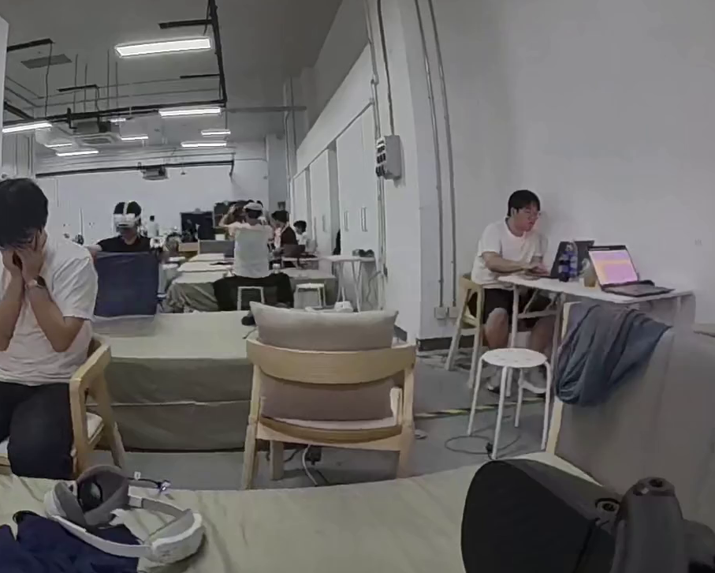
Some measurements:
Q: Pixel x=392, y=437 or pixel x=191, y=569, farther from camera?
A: pixel x=392, y=437
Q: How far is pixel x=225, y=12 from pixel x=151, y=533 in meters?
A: 8.43m
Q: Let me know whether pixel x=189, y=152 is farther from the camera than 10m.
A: nope
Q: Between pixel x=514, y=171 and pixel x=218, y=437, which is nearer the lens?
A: pixel x=218, y=437
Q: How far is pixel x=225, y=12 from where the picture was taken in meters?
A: 6.89m
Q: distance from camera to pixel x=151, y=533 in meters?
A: 0.72m
